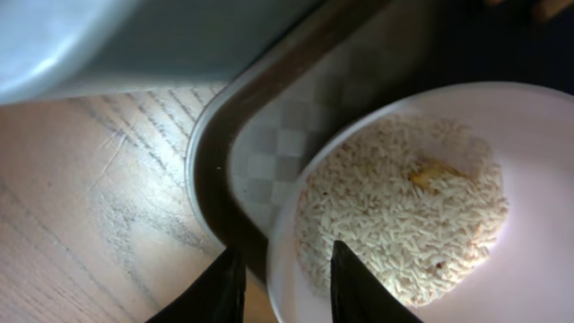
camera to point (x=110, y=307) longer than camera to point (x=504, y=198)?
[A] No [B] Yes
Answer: B
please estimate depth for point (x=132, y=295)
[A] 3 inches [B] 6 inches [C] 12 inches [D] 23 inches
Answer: B
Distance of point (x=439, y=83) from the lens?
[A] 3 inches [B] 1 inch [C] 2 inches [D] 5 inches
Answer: D
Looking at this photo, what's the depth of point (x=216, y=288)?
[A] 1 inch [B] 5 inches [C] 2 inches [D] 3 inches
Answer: D
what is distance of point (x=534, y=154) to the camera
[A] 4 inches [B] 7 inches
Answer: A
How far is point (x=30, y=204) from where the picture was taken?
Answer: 6 inches.
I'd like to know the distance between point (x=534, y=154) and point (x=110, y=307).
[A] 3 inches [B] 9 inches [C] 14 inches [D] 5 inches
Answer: B
